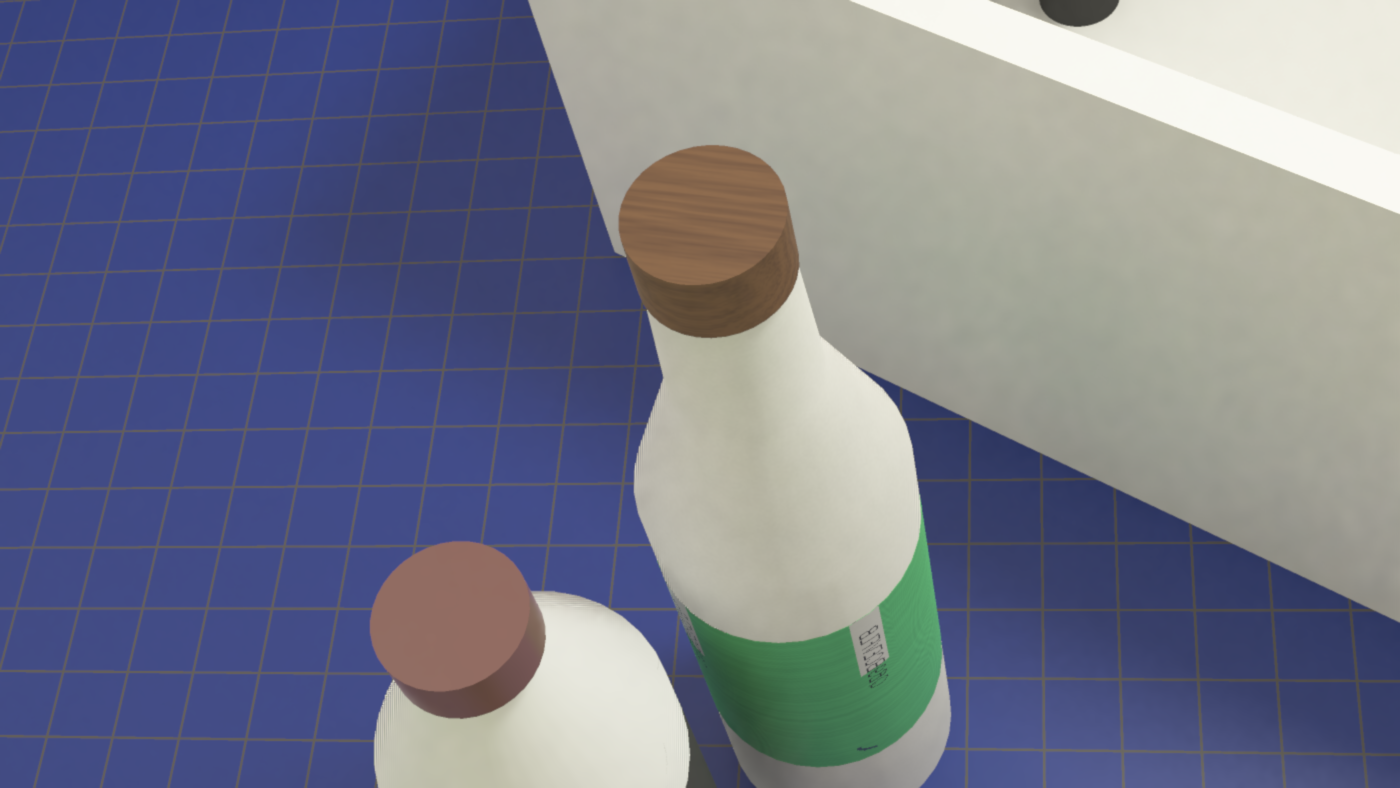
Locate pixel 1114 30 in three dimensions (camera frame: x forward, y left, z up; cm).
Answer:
(65.3, -13.2, 11.6)

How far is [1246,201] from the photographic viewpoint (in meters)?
0.43

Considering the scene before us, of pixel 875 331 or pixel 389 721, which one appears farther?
pixel 875 331

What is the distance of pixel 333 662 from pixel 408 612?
22.0 centimetres

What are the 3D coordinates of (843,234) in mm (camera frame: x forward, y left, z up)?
(547, -38, 43)

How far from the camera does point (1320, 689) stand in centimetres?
53.5

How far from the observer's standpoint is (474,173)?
66.9 centimetres

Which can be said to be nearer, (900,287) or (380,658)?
(380,658)

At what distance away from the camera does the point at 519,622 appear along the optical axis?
37.0 centimetres

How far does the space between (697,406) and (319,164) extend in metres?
0.33

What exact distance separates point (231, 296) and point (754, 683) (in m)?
0.27

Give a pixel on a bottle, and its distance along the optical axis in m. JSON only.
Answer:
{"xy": [779, 493], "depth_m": 0.403}

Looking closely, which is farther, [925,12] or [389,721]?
[925,12]

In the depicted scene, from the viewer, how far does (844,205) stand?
0.53 metres

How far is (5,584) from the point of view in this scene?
2.024 ft

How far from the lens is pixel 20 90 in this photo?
0.72 m

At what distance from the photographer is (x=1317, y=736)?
52.8 centimetres

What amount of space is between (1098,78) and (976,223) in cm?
7.4
